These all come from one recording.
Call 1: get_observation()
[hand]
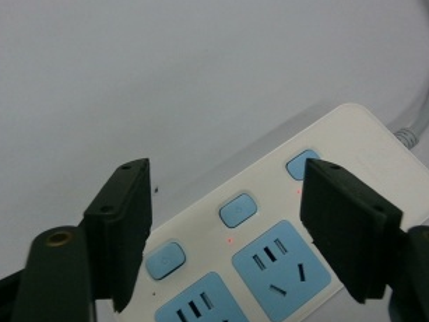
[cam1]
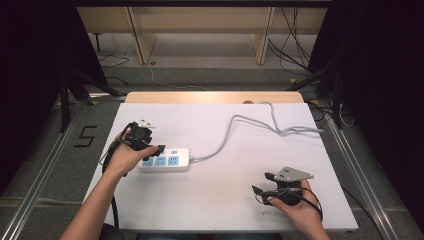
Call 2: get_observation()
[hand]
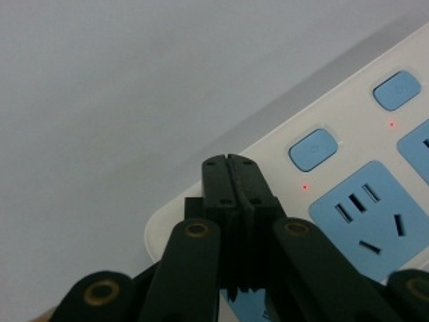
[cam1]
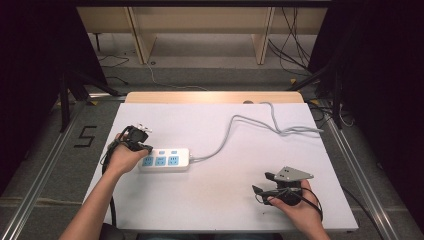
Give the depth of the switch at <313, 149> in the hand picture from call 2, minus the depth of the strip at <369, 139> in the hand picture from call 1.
-4.3 cm.
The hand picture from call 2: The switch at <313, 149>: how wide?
1.1 cm.
